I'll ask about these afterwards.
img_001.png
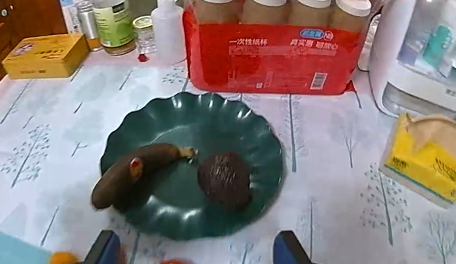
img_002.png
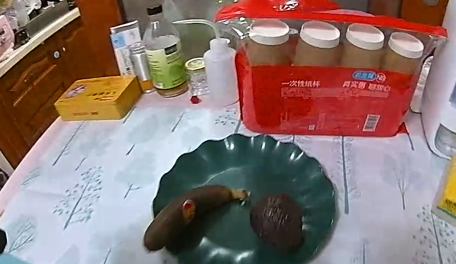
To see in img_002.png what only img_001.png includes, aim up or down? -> down
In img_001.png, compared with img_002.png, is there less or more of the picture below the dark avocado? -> more
